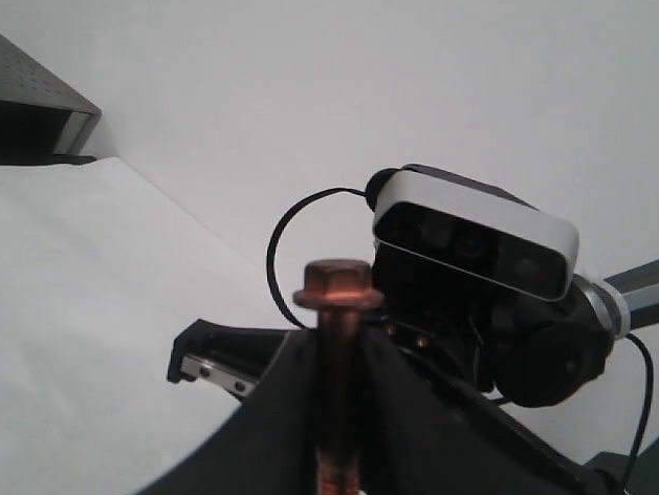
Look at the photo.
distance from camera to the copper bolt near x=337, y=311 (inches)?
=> 4.2 inches
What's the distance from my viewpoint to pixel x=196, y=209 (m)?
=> 0.794 metres
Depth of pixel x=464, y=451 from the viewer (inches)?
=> 2.8 inches
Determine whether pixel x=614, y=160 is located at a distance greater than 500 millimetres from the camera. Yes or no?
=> yes
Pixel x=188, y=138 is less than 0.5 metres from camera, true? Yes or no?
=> no
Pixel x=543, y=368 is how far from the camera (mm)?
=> 259 millimetres
